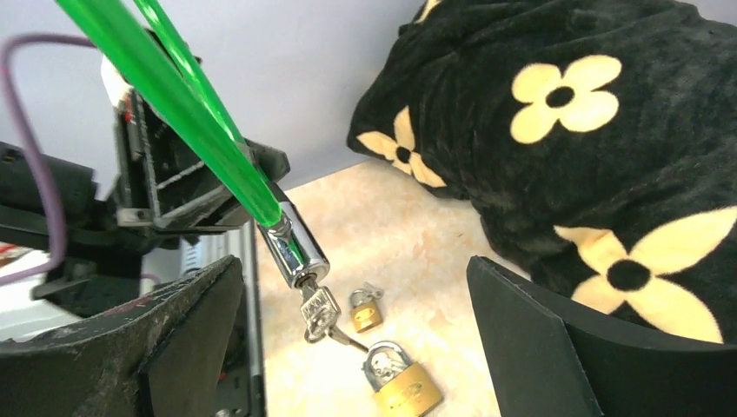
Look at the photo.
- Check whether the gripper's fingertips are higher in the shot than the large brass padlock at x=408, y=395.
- Yes.
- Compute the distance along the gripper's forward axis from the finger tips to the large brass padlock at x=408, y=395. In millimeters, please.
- About 34 millimeters.
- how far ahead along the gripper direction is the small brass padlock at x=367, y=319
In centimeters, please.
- About 13.1 centimeters.
